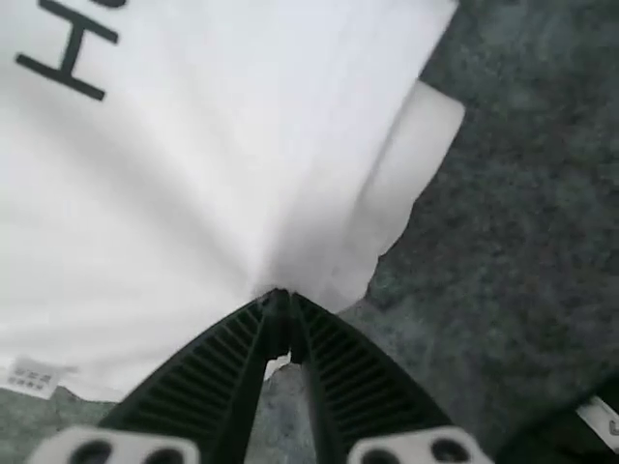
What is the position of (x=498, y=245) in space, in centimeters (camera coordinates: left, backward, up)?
(-6.4, -14.6, -0.5)

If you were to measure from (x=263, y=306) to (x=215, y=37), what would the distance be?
7.8cm

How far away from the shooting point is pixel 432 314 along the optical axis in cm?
15.4

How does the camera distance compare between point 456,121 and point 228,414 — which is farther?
point 456,121

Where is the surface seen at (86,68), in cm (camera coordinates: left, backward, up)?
(6.3, -12.7, 4.6)

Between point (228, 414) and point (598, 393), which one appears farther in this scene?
point (598, 393)

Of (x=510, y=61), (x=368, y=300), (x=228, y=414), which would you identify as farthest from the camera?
(x=368, y=300)

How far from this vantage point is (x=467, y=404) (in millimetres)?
166

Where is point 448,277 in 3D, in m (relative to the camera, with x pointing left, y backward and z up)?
(-0.048, -0.149, -0.017)

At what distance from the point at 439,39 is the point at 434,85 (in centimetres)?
1.3

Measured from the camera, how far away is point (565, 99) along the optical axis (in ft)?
0.428

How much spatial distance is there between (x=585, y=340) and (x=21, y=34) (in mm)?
207

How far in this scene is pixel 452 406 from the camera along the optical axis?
16.7cm

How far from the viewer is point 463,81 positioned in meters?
0.129

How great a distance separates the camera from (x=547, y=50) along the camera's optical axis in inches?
4.97

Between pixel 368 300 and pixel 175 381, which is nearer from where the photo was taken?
pixel 175 381

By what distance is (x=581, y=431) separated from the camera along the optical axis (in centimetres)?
15.7

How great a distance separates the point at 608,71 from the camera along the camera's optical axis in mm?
128

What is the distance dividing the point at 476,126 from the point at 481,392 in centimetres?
9.9

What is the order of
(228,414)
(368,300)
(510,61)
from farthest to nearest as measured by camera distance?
1. (368,300)
2. (510,61)
3. (228,414)

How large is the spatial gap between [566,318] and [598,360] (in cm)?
2.3

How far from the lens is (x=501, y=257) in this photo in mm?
147

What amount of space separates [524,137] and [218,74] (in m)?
0.094
